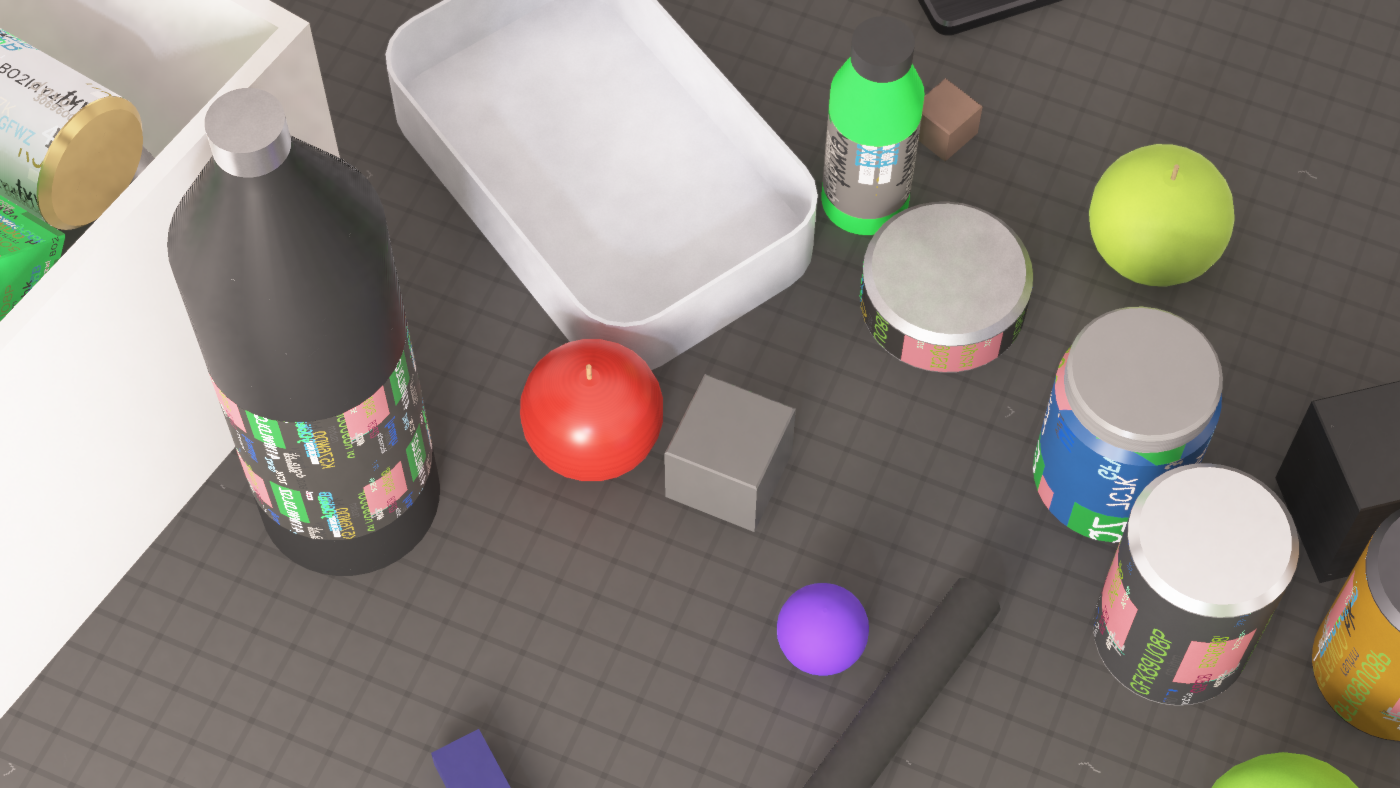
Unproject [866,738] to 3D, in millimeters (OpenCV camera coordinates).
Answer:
(75, 156, 1064)

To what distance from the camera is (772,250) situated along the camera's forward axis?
3.829 ft

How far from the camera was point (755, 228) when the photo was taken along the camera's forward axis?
1.224m

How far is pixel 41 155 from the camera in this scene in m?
1.030

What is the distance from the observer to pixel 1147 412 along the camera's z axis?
41.51 inches

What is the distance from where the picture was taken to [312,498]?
105.7cm

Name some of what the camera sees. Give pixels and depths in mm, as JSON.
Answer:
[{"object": "bottle", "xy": [872, 128], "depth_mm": 1144}]

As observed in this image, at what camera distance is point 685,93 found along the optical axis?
1266mm

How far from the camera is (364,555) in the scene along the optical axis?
111.4 centimetres

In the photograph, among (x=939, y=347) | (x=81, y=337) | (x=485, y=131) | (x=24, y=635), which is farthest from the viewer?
(x=485, y=131)

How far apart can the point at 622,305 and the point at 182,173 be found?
281mm

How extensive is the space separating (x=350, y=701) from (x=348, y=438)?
0.491 ft

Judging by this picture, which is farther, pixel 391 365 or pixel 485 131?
pixel 485 131

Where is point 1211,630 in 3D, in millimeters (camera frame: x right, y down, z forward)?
(221, 102, 1018)

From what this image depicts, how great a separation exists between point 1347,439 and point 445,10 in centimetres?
51.3

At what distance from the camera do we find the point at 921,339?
1159 mm

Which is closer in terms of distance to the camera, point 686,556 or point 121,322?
point 121,322

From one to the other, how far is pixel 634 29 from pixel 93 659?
445 millimetres
